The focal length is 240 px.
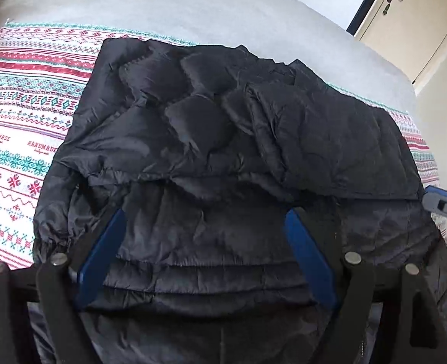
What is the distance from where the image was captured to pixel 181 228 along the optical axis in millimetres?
173

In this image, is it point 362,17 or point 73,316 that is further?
point 362,17

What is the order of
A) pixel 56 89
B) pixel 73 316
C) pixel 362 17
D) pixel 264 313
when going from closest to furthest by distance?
pixel 73 316
pixel 264 313
pixel 56 89
pixel 362 17

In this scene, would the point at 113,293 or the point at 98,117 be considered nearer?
the point at 113,293

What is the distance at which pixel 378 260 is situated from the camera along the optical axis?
0.223 meters

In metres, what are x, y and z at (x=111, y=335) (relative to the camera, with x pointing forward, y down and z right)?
(0.120, 0.106, -0.071)

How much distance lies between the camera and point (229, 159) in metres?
0.209

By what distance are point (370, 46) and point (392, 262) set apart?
2.638 metres

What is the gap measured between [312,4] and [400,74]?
106.7 centimetres

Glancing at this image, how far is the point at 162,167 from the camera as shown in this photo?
180 mm

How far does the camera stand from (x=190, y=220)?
0.585 ft

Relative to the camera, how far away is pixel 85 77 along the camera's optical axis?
25.1 centimetres

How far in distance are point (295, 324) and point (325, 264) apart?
0.128 m

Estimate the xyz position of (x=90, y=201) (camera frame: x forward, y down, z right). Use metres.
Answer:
(0.158, 0.017, -0.100)

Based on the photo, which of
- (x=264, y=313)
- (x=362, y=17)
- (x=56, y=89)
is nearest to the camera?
(x=264, y=313)

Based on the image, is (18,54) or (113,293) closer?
(113,293)

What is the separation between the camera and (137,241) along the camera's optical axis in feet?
0.524

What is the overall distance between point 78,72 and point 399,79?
137.1 centimetres

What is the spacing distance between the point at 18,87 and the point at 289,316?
0.391 m

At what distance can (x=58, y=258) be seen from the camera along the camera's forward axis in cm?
6.7

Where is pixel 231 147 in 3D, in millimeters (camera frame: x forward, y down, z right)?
(216, -32, 7)

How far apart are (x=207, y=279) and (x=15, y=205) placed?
0.186m

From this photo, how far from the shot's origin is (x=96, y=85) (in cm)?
20.1
